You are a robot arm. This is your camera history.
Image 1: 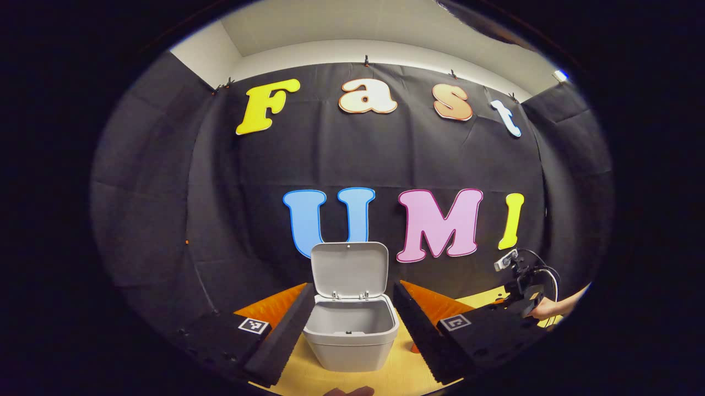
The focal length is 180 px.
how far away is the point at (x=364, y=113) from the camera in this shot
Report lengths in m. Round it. 0.63 m.
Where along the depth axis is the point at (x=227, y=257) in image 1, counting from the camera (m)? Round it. 0.60 m.
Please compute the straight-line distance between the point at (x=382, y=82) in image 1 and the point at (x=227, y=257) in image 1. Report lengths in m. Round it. 1.12 m.
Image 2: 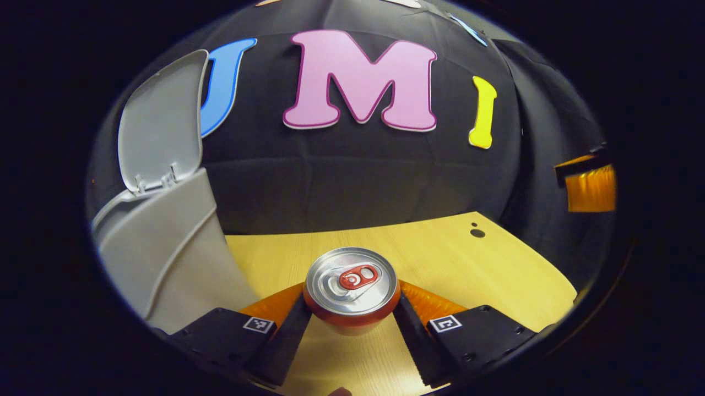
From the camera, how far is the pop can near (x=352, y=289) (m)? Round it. 0.10 m.
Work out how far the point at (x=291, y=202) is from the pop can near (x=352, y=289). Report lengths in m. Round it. 0.38 m.
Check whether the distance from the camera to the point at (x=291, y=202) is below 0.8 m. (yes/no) Yes.
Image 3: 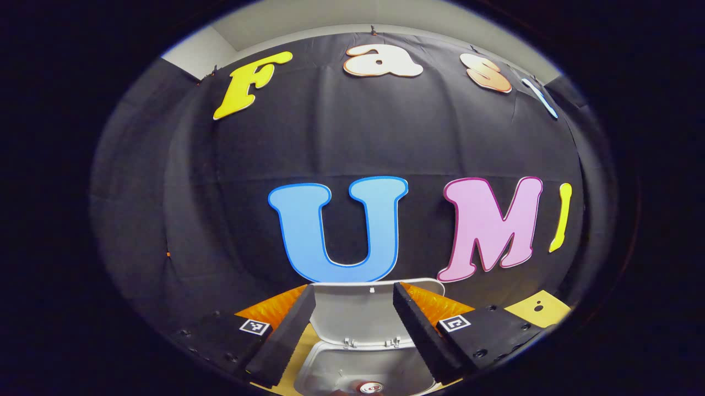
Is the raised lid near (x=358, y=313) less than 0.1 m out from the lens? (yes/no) No.
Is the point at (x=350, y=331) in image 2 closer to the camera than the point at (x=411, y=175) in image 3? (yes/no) Yes.
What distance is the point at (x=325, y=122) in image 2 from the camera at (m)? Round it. 0.33 m.
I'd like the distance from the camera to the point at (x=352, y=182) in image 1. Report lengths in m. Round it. 0.63 m.
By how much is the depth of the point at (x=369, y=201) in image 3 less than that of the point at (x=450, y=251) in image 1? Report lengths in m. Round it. 0.21 m.
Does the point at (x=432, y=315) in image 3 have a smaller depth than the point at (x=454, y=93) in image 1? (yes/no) Yes.
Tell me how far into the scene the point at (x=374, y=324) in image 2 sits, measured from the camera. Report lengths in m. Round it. 0.09 m.
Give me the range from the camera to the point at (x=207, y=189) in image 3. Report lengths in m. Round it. 0.42 m.
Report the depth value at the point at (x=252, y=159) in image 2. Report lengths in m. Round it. 0.34 m.
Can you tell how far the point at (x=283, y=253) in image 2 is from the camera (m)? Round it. 0.42 m.
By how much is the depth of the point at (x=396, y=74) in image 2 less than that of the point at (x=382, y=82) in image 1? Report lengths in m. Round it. 0.33 m.
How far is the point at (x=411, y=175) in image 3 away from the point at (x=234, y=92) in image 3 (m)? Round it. 0.66 m.
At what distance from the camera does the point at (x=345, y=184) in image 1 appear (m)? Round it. 0.63 m.
